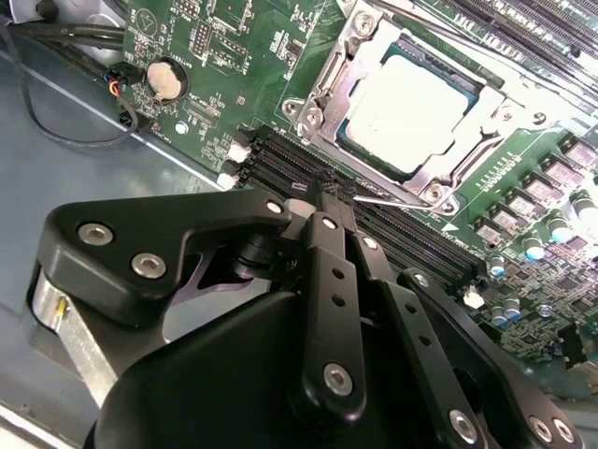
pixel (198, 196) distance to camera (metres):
0.100
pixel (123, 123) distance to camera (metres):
0.216
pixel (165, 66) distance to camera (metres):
0.188
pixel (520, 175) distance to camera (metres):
0.168
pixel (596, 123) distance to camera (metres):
0.147
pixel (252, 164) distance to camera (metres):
0.203
